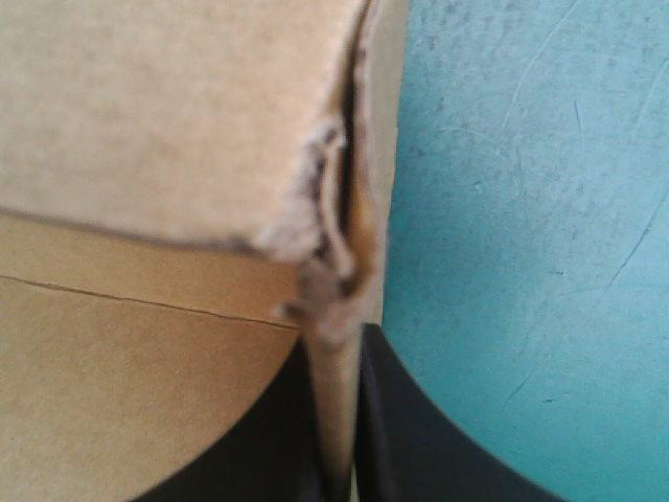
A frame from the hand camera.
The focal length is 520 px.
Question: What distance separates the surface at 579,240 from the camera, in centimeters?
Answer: 21.5 cm

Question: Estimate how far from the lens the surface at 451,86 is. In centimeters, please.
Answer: 21.8 cm

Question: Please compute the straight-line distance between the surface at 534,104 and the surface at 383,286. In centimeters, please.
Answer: 9.9 cm

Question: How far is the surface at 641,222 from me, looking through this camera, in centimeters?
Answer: 21.0 cm

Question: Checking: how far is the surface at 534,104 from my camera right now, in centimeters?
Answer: 21.3 cm

